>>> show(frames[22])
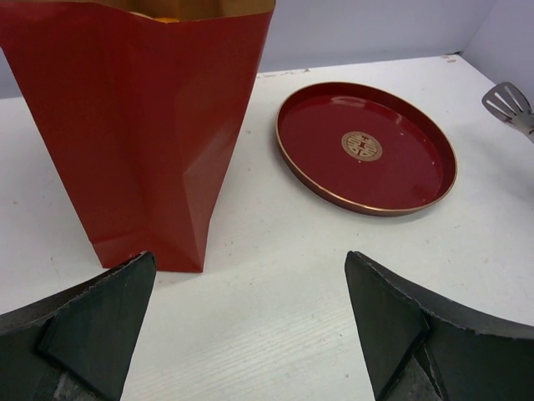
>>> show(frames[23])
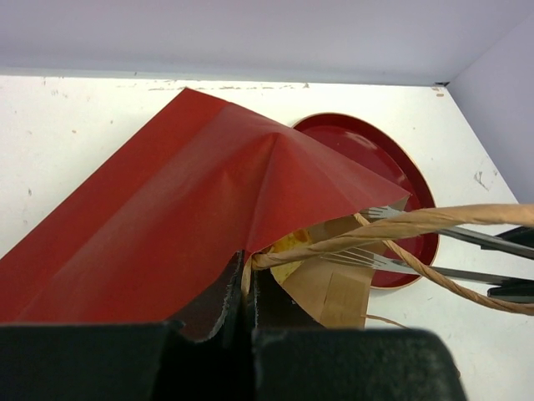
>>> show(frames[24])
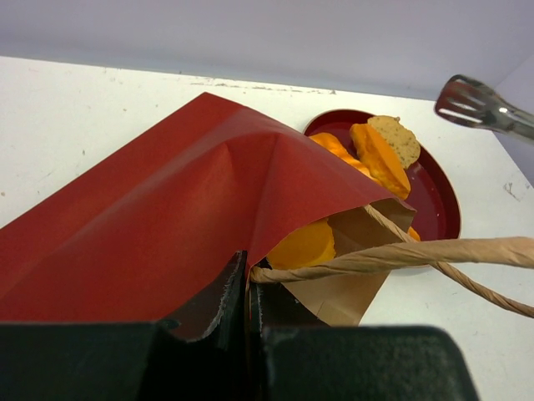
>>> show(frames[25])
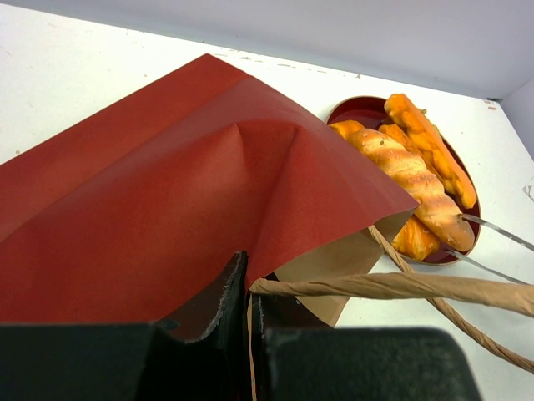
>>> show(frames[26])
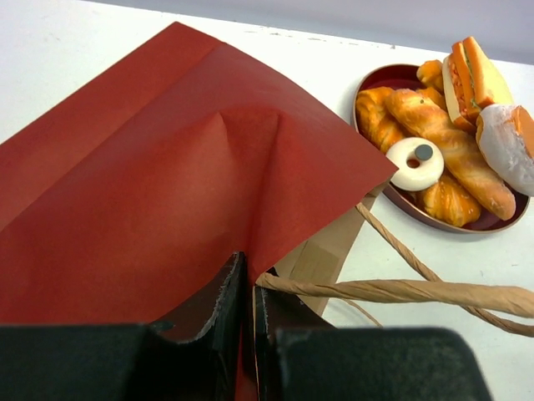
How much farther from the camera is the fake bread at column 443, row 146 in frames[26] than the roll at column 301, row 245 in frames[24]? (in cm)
14.5
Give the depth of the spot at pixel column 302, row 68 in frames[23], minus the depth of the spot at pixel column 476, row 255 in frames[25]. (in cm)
9.9
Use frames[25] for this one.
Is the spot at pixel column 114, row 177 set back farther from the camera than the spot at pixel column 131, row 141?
no
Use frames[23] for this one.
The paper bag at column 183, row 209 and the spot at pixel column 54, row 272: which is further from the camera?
spot at pixel column 54, row 272
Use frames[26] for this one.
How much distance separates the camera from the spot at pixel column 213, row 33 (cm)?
48.9
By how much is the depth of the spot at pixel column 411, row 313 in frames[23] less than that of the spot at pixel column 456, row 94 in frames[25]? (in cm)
26.7
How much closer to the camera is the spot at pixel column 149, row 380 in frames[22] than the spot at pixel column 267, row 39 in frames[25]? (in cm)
24.7
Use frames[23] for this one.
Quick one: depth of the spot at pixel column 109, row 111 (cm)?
42.0
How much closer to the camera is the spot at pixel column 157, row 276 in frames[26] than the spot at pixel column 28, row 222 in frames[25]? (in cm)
9.0
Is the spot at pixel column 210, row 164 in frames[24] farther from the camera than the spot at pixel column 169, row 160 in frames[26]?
yes
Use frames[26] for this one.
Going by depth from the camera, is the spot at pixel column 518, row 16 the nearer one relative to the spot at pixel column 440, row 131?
no
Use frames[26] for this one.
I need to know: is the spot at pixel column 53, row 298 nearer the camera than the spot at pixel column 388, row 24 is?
yes
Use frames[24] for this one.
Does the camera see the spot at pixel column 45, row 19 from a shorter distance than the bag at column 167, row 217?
no
